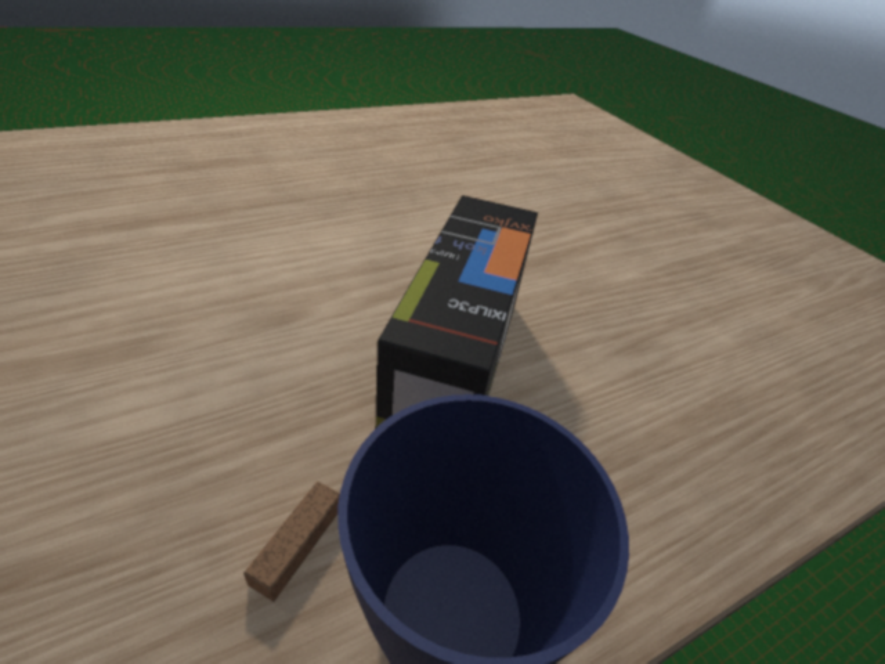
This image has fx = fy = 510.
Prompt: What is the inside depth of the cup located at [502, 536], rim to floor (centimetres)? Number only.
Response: 9

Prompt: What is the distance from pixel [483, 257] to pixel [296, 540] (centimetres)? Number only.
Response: 17

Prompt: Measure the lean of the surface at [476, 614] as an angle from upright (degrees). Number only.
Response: 90

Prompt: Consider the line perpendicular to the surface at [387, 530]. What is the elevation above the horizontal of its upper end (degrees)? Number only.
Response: 10

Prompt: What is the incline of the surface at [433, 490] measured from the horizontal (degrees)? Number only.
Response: 81

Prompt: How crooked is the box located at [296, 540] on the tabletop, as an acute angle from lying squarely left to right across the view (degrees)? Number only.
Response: 63

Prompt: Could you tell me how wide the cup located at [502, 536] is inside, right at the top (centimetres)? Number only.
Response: 9

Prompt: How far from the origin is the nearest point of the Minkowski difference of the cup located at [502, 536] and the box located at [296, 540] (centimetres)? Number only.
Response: 4

